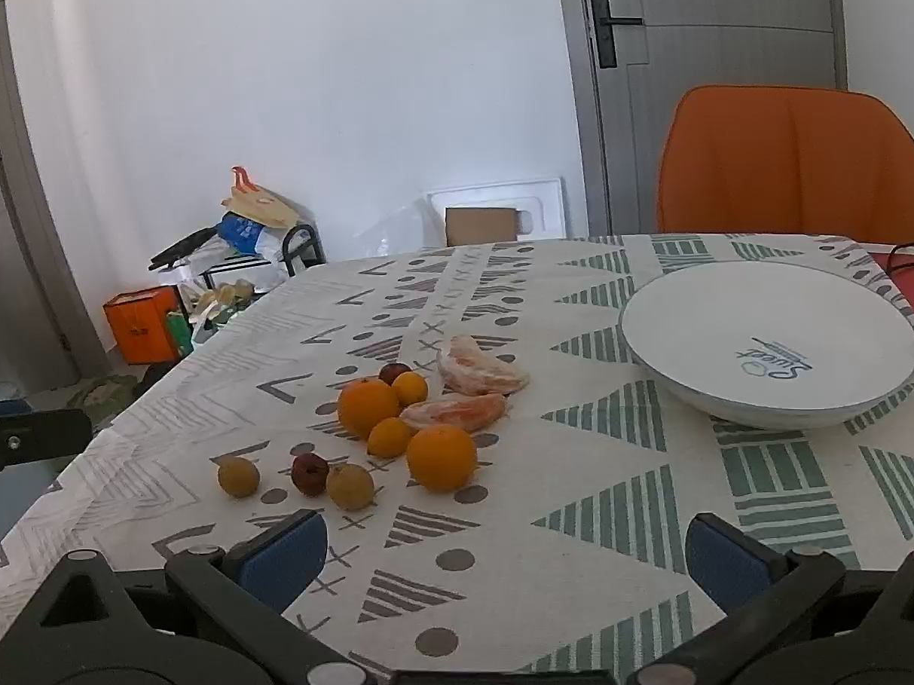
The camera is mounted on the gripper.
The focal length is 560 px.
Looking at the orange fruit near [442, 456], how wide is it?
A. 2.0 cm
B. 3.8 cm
B
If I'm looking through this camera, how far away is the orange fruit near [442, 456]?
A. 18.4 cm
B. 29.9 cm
B
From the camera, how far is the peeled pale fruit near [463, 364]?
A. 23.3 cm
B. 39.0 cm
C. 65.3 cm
B
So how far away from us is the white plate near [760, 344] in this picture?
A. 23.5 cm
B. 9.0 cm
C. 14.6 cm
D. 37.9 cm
D
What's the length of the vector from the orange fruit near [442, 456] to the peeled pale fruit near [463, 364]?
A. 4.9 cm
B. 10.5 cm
B
